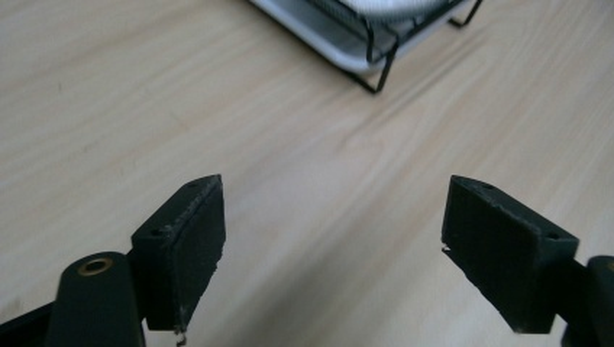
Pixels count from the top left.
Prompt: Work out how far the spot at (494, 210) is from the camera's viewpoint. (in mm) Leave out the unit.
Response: 77

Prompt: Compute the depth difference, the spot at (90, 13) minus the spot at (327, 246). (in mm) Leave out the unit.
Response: 69

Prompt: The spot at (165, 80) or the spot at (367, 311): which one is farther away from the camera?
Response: spot at (165, 80)

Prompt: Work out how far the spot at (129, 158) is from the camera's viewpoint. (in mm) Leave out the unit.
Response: 170

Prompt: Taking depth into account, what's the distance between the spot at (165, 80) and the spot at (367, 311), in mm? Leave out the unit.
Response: 178

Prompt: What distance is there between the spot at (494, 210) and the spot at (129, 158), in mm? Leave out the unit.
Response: 172

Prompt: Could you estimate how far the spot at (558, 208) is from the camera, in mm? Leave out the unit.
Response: 173

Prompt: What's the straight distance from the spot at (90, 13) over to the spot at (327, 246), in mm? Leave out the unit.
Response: 234

